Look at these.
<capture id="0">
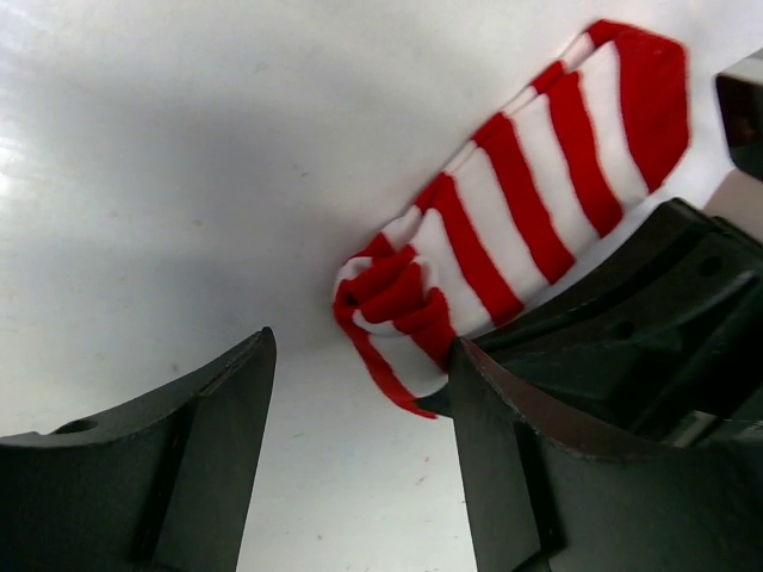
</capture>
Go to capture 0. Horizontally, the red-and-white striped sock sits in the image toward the right.
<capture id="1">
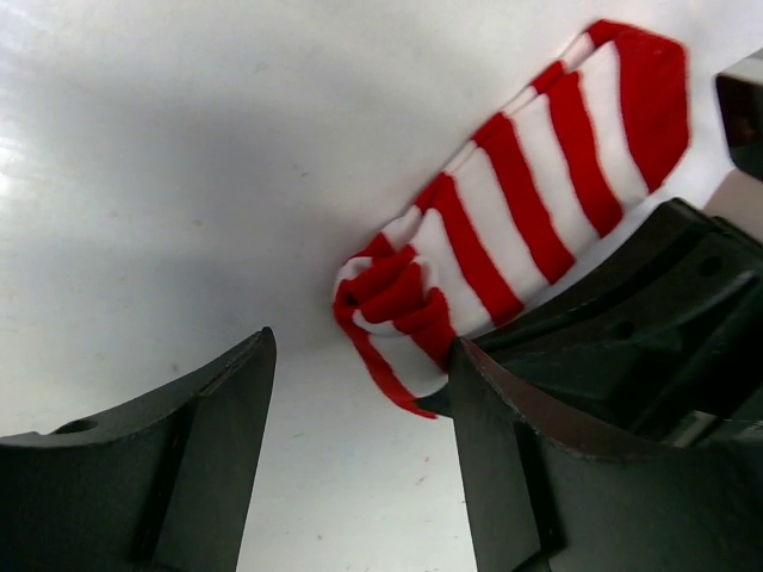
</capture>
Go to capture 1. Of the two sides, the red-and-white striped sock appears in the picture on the right.
